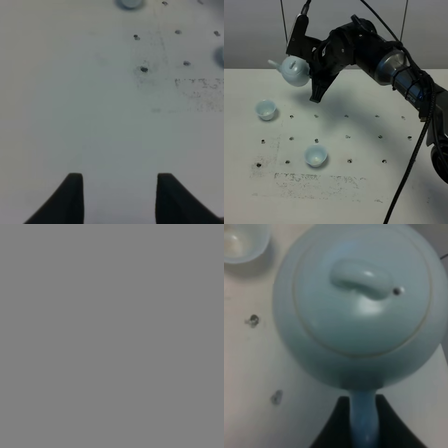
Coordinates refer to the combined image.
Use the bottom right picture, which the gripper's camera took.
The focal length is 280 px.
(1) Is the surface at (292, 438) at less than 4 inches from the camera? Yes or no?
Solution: No
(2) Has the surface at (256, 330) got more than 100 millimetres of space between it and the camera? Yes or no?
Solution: Yes
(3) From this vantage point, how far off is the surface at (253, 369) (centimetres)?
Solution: 23.9 centimetres
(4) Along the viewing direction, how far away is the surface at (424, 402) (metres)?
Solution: 0.304 metres
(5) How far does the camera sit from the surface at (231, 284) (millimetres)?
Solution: 243 millimetres
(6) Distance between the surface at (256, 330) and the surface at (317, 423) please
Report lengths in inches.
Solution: 3.8 inches
